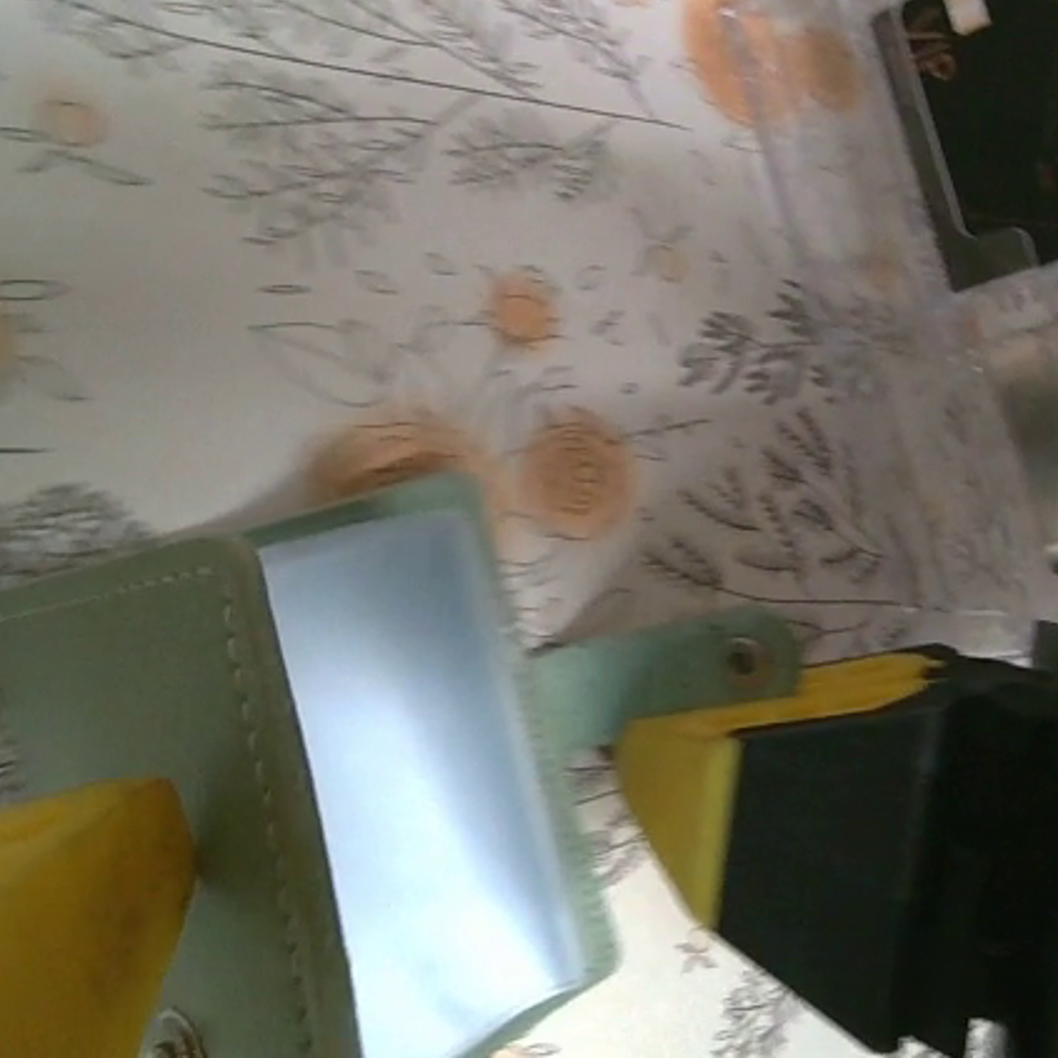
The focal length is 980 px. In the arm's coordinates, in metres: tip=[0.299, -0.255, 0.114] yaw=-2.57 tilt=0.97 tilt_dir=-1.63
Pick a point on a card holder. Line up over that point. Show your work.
Card holder: at (168, 709)
Going straight down, the gripper lands at: (336, 790)
Error right in the image ≈ -0.034 m
Error up in the image ≈ 0.011 m
Image right, in the arm's axes = (cos(yaw), sin(yaw)) = (cos(-2.57), sin(-2.57)) = (-0.841, -0.541)
Image up, in the arm's axes = (-sin(yaw), cos(yaw)) = (0.541, -0.841)
Move = error right × image right + error up × image up = -0.034 × (-0.841, -0.541) + 0.011 × (0.541, -0.841) = (0.035, 0.009) m
Target = tip + move = (0.299, -0.255) + (0.035, 0.009) = (0.334, -0.246) m
Length of the move = √(0.035² + 0.009²) = 0.036 m
Lined up already (within 0.02 m)? 0.036 ≥ 0.02, so no
